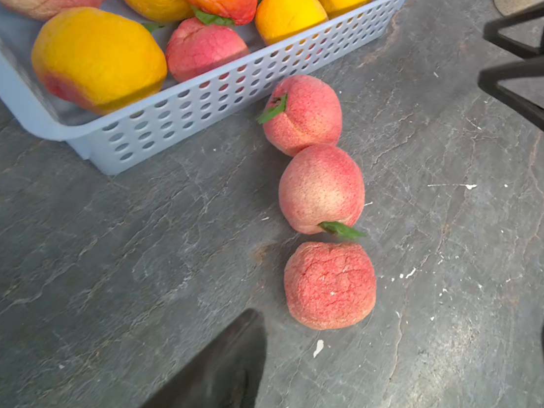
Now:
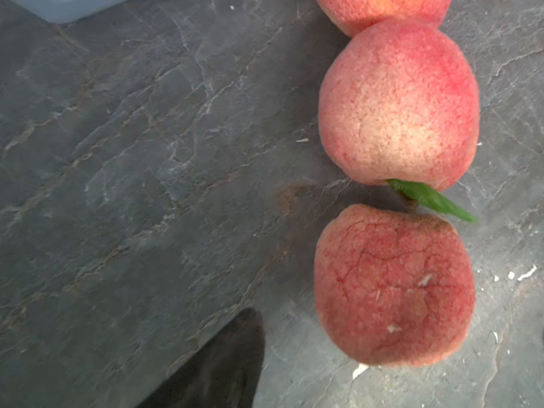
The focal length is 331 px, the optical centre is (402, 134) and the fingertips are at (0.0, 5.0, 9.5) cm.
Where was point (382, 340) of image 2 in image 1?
[328, 300]
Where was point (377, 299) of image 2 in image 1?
[323, 280]
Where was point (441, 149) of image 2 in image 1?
[344, 199]
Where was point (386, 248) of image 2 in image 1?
[324, 256]
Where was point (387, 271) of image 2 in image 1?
[326, 266]
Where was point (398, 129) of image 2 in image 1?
[322, 193]
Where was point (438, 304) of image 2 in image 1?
[354, 278]
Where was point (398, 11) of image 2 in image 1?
[315, 140]
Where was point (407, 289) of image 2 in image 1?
[337, 274]
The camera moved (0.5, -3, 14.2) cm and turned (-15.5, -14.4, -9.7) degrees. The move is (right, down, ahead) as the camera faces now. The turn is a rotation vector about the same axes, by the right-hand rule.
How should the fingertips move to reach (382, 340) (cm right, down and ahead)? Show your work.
Same point in image 1: (328, 300)
Lens distortion: small
Without the rotation = (328, 300) rotated by (15.5, 14.4, 9.7) degrees = (398, 190)
Shift in y = 190 - 340 = -150 px
Pixels from centre = 190 - 134 = 56 px
Depth = (focal length × move down - pixels from centre × move ahead) / shift = (331 × (-3) - 56 × 14.2) / (-150) = (-993 - 795.2) / (-150) = -1788.2 / (-150) = 11.9 cm
Right of the camera ≈ -0.7 cm
Down from the camera ≈ 6.9 cm
Offset = (right, down, depth) - fingertips = (-0.7, 6.9, 11.9) - (0.0, 5.0, 9.5) = (-0.7, 1.9, 2.4) cm
Between the fingers? no
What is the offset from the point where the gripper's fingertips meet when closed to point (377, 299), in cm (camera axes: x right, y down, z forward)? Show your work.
Same point in image 1: (323, 280)
Lens distortion: small
Without the rotation = (323, 280) rotated by (15.5, 14.4, 9.7) degrees = (396, 173)
Shift in y = 173 - 299 = -126 px
Pixels from centre = 173 - 134 = 39 px
Depth = (focal length × move down - pixels from centre × move ahead) / shift = (331 × (-3) - 39 × 14.2) / (-126) = (-993 - 553.8) / (-126) = -1546.8 / (-126) = 12.3 cm
Right of the camera ≈ -1.0 cm
Down from the camera ≈ 5.7 cm
Offset = (right, down, depth) - fingertips = (-1.0, 5.7, 12.3) - (0.0, 5.0, 9.5) = (-1.0, 0.7, 2.8) cm
Between the fingers? no
